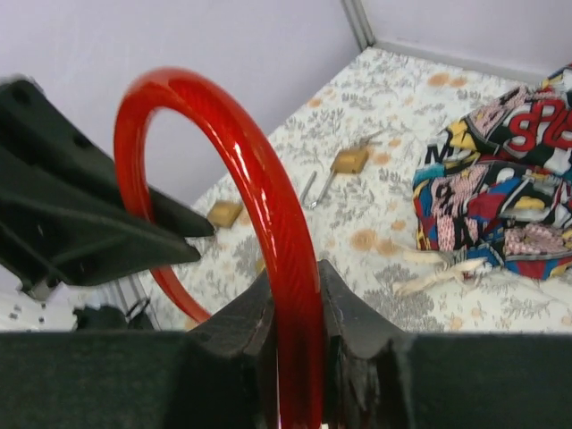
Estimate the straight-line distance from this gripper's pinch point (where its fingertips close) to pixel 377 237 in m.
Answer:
0.431

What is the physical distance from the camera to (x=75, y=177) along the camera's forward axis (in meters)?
0.202

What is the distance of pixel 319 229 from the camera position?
2.043 feet

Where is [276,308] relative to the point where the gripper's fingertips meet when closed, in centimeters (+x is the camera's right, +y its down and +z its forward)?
(-0.8, 0.4, -5.2)

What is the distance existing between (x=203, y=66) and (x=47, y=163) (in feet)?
2.044

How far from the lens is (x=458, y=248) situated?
1.459ft

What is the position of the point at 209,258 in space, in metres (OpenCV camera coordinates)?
(-0.137, 0.080, 0.704)

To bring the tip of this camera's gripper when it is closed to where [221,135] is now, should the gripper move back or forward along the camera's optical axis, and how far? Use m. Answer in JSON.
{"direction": "back", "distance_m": 0.052}

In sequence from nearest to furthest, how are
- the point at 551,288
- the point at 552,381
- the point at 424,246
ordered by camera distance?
the point at 552,381 → the point at 551,288 → the point at 424,246

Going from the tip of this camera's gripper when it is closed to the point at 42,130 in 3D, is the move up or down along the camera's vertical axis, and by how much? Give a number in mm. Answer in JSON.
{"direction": "up", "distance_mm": 61}

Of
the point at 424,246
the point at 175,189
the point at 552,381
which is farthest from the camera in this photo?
the point at 175,189

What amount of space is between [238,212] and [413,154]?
33.3 centimetres

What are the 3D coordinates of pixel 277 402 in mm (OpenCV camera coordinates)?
(-2, 50, 102)

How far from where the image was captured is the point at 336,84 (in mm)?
845

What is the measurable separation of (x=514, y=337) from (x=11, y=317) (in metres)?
0.580

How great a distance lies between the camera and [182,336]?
3.7cm

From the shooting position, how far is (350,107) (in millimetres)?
773

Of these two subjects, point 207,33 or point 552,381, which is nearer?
point 552,381

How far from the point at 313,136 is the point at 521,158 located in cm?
39.8

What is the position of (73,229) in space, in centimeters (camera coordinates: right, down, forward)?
(-10.5, 0.7, 19.4)

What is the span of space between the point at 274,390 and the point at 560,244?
1.415 feet

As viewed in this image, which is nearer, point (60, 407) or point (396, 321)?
point (60, 407)

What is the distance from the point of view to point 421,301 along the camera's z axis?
18.61 inches

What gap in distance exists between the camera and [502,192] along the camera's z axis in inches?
16.14

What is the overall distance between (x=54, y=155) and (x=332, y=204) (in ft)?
1.588

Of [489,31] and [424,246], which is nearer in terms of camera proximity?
[424,246]

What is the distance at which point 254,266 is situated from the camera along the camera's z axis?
641mm
